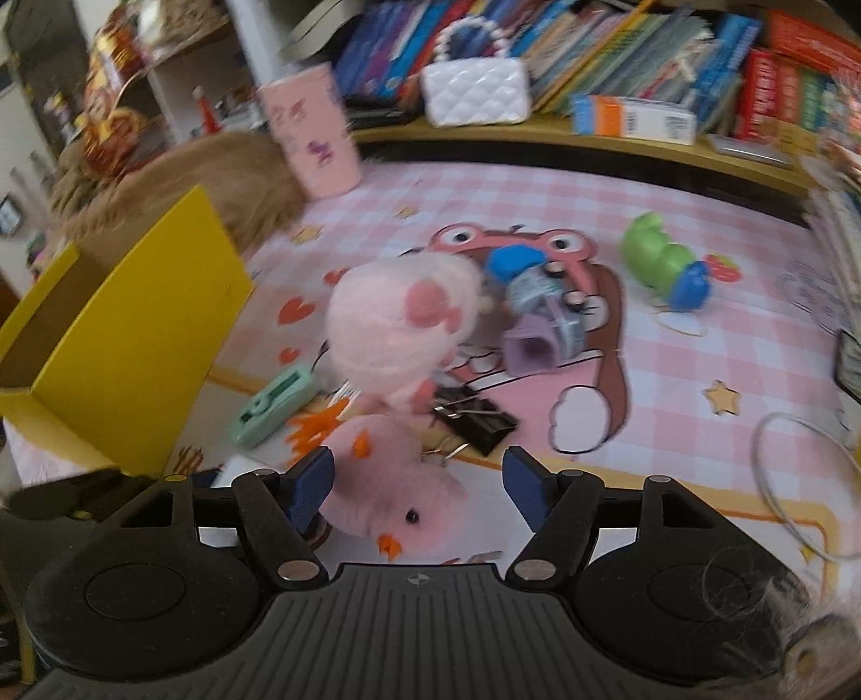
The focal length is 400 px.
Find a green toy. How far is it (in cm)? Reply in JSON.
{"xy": [662, 264], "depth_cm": 23.0}
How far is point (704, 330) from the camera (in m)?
0.228
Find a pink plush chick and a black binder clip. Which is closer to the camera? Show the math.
Pink plush chick: pixel (388, 480), depth ≈ 12.3 cm
Black binder clip: pixel (474, 420), depth ≈ 20.7 cm
Compare the depths: 12.3 < 20.7
Closer to the camera: pink plush chick
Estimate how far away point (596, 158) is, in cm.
40.7
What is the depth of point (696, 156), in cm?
32.5
